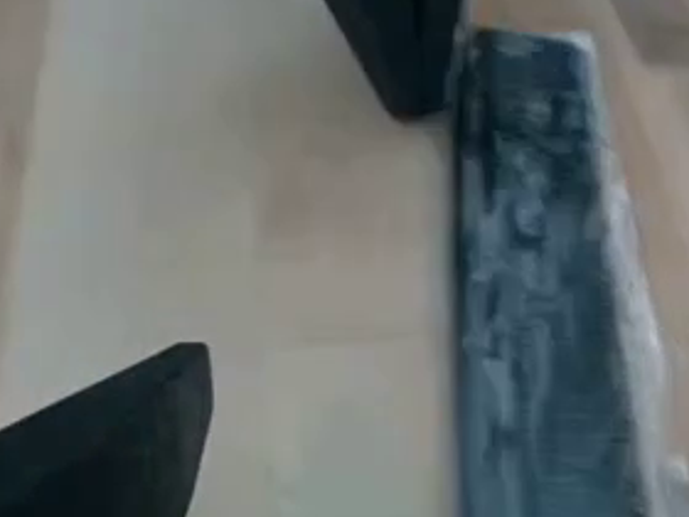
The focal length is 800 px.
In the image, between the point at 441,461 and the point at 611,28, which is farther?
the point at 611,28

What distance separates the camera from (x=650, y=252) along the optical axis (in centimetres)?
14.5

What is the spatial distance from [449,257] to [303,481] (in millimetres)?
48

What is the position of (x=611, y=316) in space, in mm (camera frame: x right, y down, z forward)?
(46, 10, 135)

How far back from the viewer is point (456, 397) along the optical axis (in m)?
0.129

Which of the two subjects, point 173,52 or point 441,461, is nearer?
point 441,461

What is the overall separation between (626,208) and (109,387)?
0.337 feet

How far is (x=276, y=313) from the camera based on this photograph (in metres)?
0.139

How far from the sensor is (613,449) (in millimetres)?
122

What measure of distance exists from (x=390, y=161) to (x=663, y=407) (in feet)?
0.226

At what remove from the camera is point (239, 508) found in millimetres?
120

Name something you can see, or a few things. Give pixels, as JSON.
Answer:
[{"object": "clear plastic wrapper", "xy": [549, 439]}]

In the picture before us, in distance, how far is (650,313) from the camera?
13.7 cm

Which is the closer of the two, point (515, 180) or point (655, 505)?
point (655, 505)

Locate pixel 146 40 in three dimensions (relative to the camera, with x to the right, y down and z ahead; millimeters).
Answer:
(-43, -48, 180)

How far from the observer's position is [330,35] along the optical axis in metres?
0.181

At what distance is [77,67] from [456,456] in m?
0.116

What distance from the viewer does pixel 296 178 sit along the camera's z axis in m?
0.157
